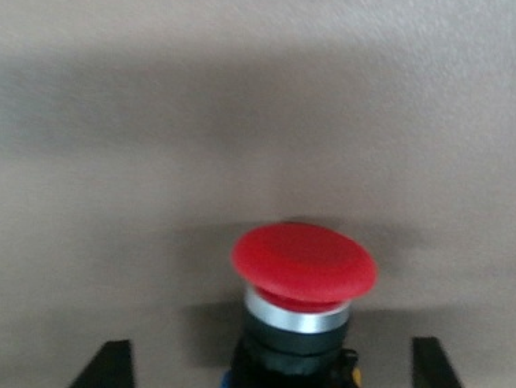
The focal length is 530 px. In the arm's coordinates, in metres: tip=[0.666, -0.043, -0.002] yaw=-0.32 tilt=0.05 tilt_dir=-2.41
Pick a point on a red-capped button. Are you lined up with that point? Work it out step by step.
Red-capped button: pixel (301, 266)
Where the gripper would land: (272, 352)
Gap right in the picture ≈ 0.010 m
Gap up in the picture ≈ 0.037 m
Picture right, in the arm's axes = (cos(yaw), sin(yaw)) = (cos(-0.32), sin(-0.32)) = (0.949, -0.315)
Picture up, in the arm's axes = (-sin(yaw), cos(yaw)) = (0.315, 0.949)
Move = gap right · picture right + gap up · picture up = 0.010 · (0.949, -0.315) + 0.037 · (0.315, 0.949) = (0.021, 0.032) m
New position = tip + move = (0.666, -0.043) + (0.021, 0.032) = (0.687, -0.011) m
Length of the move = √(0.021² + 0.032²) = 0.038 m
Lined up (within 0.02 m)? 0.038 ≥ 0.02, so no
